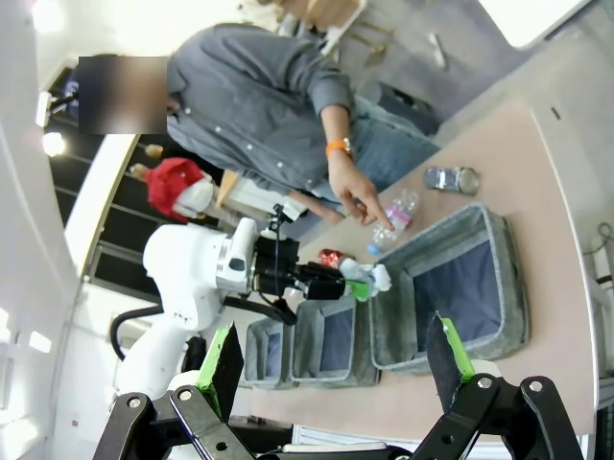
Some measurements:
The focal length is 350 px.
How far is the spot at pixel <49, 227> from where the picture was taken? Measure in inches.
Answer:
121.1 in
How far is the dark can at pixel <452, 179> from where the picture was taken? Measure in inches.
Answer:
24.4 in
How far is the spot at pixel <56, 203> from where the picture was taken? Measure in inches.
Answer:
121.5 in
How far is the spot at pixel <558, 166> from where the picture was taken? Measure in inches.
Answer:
48.8 in
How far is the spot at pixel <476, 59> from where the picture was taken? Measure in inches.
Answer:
71.1 in
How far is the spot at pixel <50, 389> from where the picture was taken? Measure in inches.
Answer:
149.0 in
